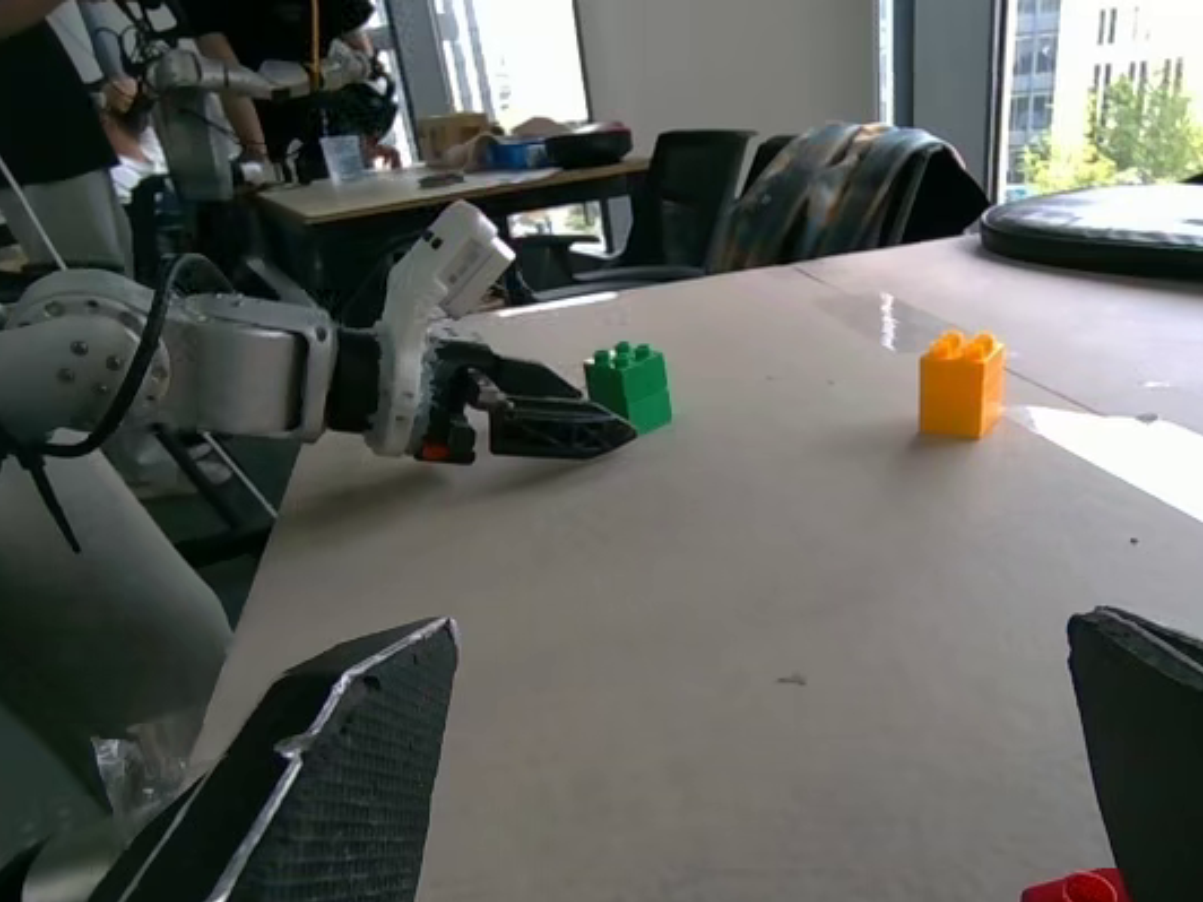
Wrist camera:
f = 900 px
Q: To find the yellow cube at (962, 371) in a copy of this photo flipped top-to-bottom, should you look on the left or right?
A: right
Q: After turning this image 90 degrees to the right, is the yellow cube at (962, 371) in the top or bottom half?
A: bottom
